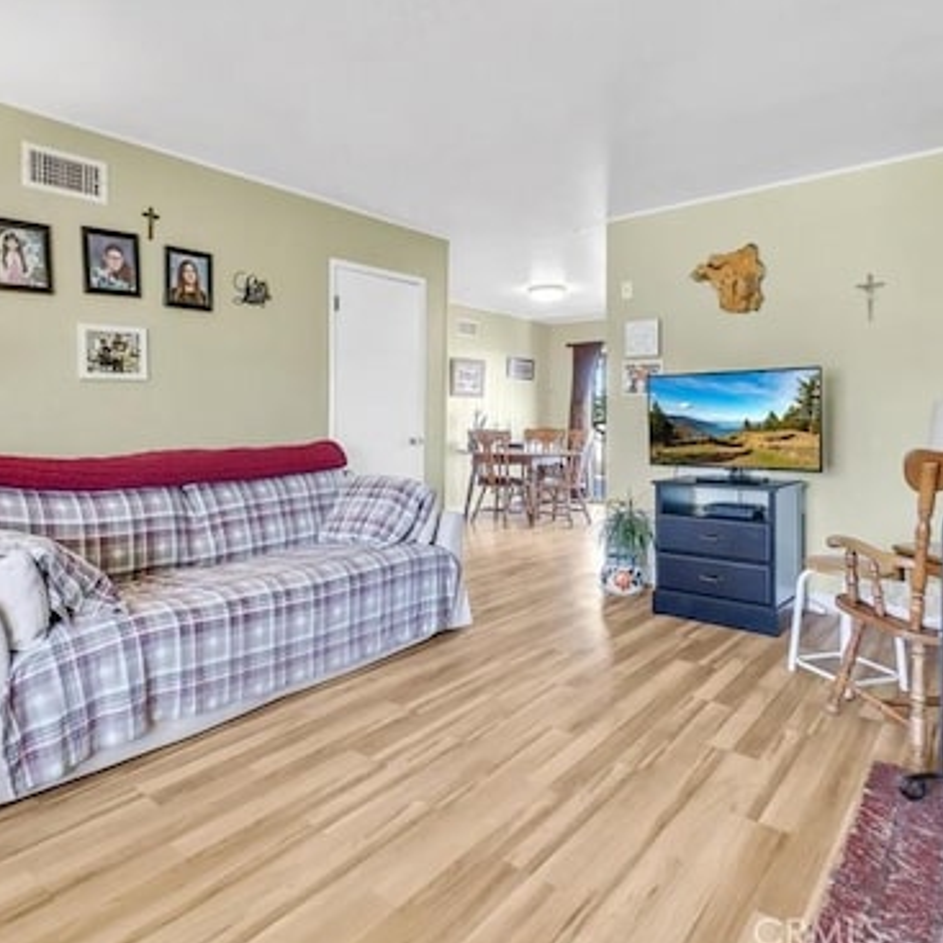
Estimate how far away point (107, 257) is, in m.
3.22
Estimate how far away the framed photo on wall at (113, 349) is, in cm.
323.6
